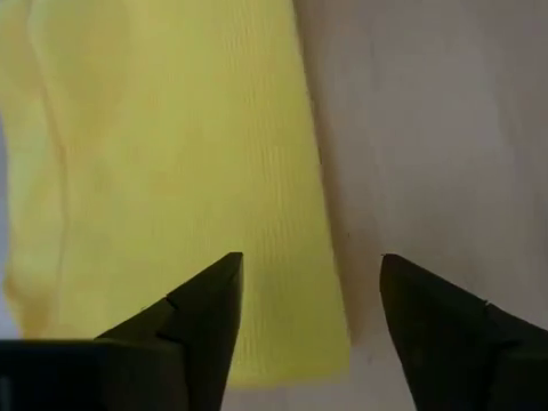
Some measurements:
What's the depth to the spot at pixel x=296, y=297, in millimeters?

142 mm.

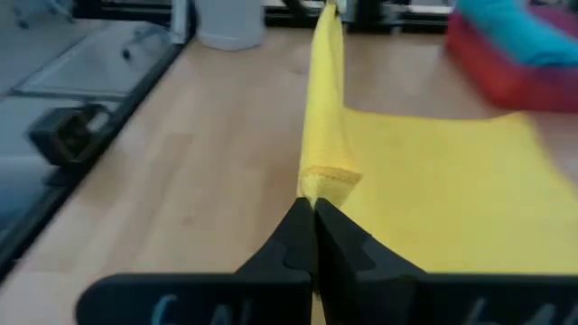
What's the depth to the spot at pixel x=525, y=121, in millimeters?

388 mm.

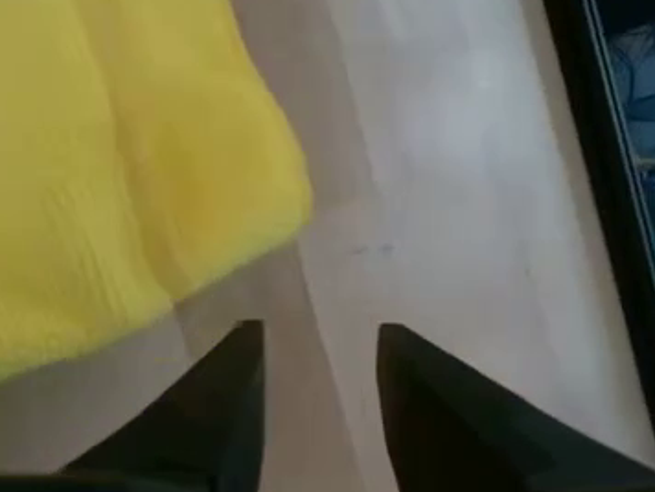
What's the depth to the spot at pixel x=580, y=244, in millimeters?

339 mm.

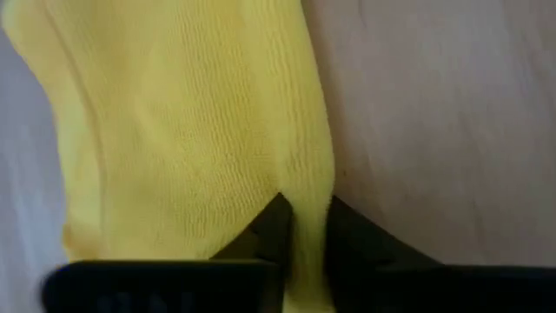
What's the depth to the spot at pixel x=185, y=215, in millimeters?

128 mm.

